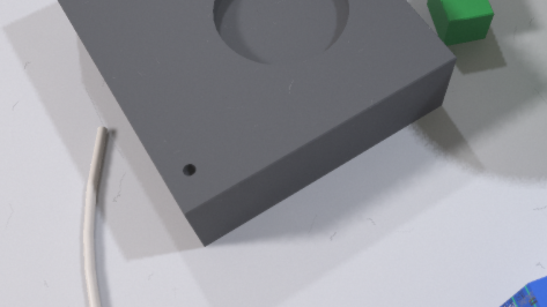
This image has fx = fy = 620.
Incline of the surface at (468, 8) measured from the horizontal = 0 deg
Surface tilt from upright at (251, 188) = 0 deg
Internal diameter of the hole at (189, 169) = 0.004 m
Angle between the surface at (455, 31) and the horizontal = 90 deg
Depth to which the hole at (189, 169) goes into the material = 0.004 m
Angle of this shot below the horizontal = 64 deg
